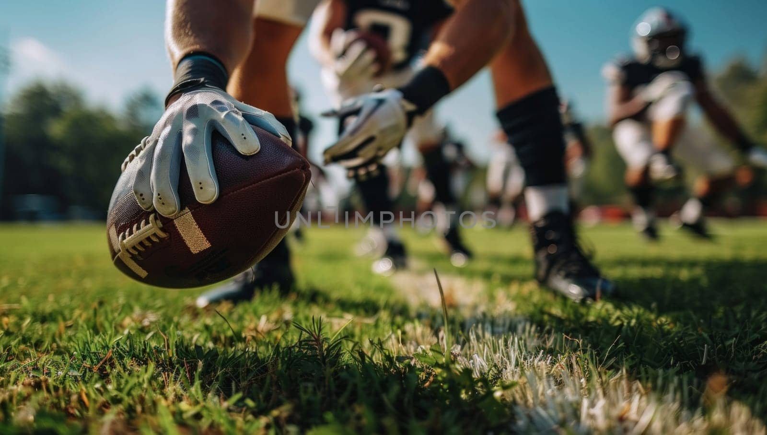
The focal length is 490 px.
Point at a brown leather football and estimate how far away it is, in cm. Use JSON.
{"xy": [213, 223], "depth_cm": 55.7}
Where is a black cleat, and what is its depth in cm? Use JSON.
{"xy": [255, 279], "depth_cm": 92.7}
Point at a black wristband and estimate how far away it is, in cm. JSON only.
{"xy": [198, 74], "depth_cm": 57.8}
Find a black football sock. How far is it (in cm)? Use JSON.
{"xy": [539, 150], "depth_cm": 95.7}
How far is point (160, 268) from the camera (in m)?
0.598
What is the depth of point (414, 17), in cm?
159.7
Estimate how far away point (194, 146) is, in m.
0.523
